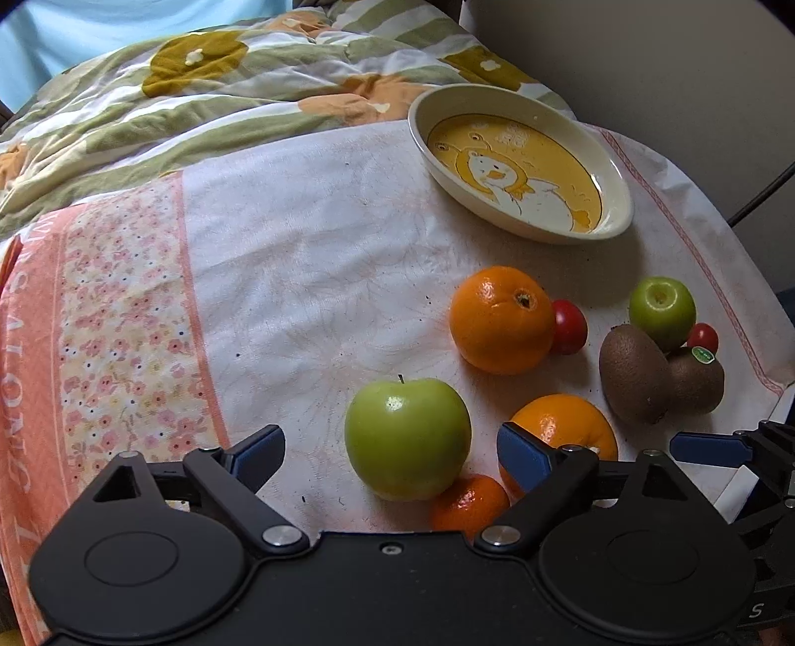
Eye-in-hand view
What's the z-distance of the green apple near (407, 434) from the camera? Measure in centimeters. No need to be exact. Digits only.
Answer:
14
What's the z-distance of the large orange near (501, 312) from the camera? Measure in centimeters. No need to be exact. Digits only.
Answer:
17
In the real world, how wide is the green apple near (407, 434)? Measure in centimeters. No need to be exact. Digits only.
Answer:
5
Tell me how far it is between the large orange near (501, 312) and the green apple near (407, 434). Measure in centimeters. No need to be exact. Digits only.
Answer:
7
